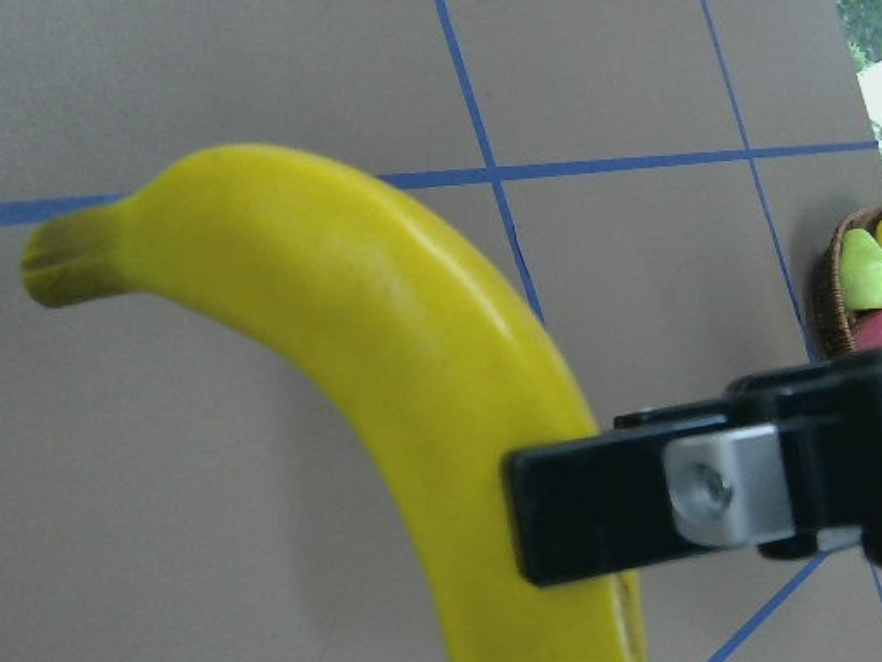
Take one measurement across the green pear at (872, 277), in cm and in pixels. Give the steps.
Physical size ≈ 7.7 cm
Opposite edges: (872, 236), (872, 309)
Size in pixels = 309 - 236 = 73 px
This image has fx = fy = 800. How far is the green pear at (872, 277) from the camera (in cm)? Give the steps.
Depth = focal length × physical size / size in pixels = 800 × 7.7 / 73 = 84.4 cm
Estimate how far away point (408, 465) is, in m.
0.134
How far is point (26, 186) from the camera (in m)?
0.348
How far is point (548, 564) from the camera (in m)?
0.124
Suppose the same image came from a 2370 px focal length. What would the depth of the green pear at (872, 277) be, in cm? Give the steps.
Depth = focal length × physical size / size in pixels = 2370 × 7.7 / 73 = 250.0 cm
